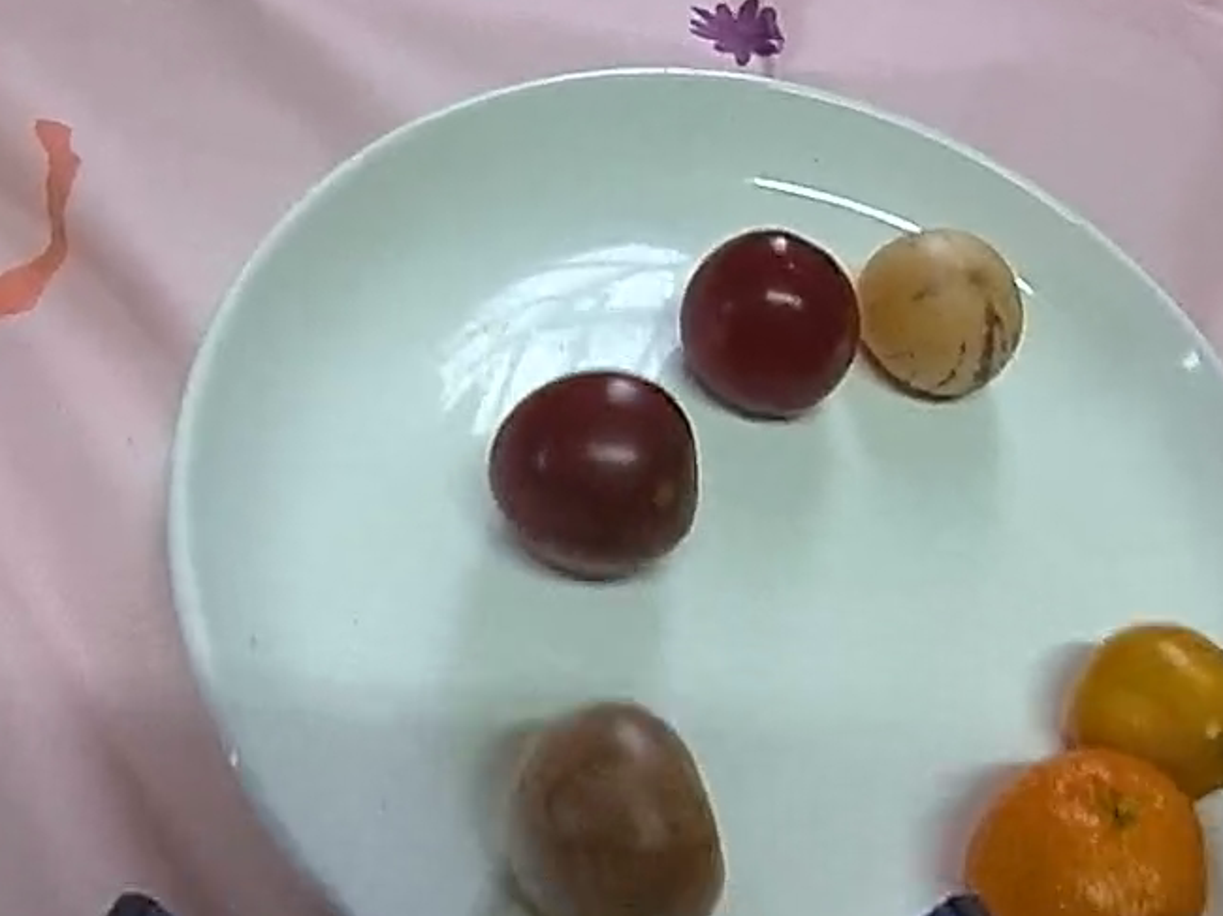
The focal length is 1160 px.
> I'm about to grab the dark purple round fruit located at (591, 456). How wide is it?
3.9 centimetres.
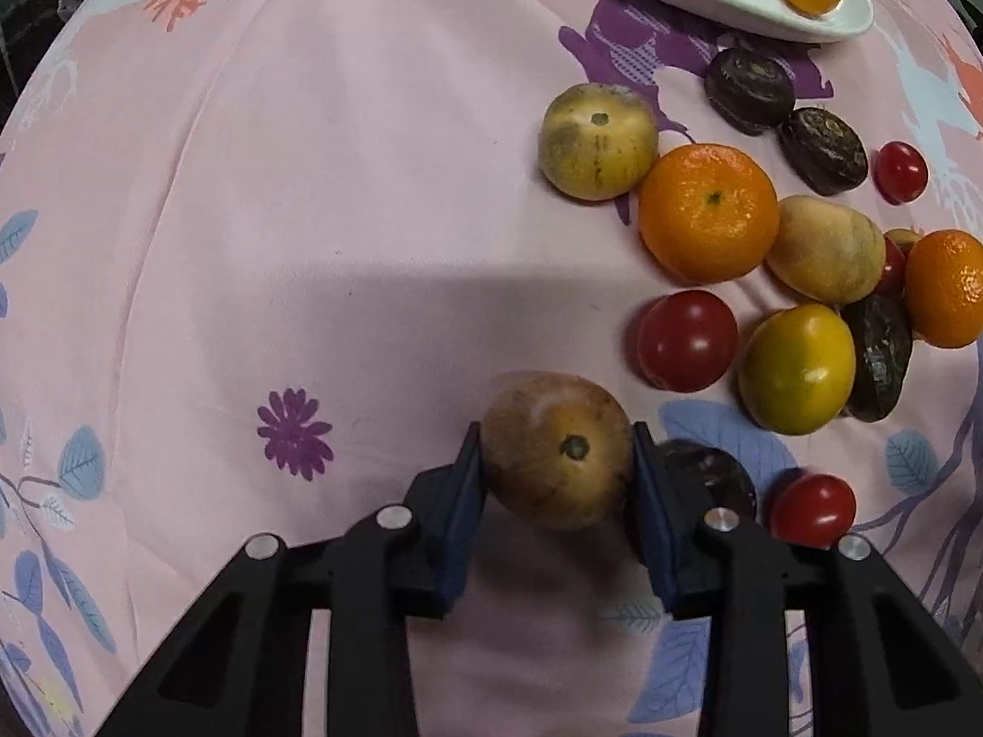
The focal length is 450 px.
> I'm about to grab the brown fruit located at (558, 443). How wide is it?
3.6 centimetres.
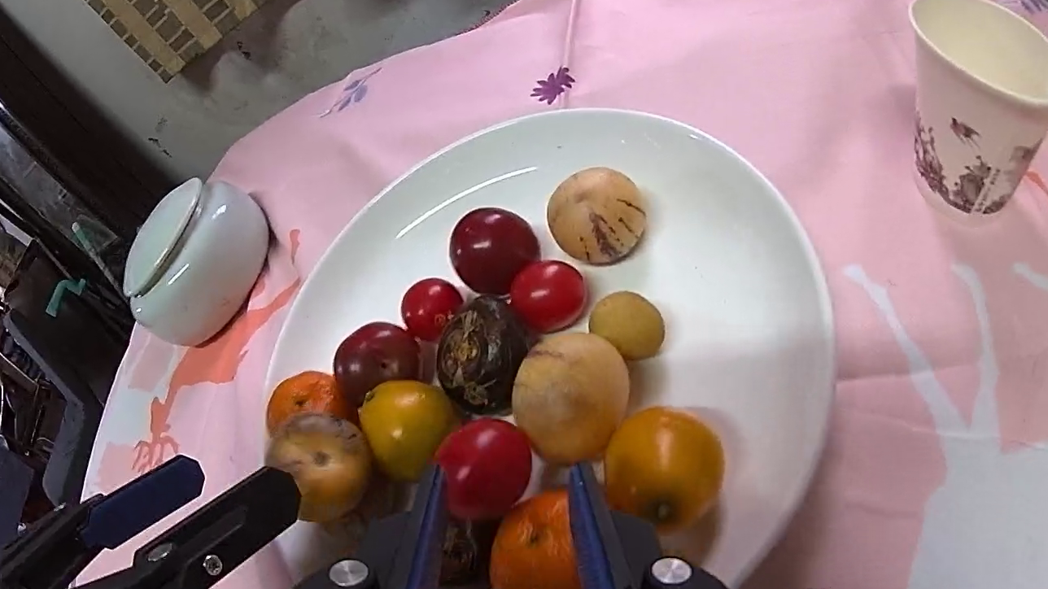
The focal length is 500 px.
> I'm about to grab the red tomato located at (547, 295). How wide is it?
3.0 centimetres.
